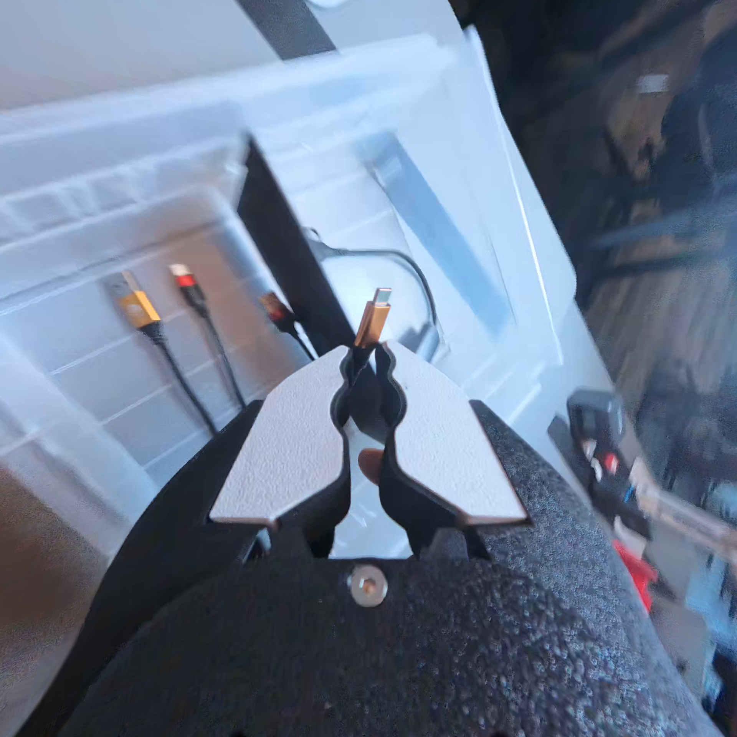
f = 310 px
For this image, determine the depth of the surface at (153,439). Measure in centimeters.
The camera is 19.0cm from the surface at (153,439).
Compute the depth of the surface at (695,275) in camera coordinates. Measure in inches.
It's roughly 116.1in from the lens.
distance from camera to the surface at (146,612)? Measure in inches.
2.0in from the camera.
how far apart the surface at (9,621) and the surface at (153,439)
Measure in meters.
I'd say 0.109m.
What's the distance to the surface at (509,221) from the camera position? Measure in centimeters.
21.1cm or so.
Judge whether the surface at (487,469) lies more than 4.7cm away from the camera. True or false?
true
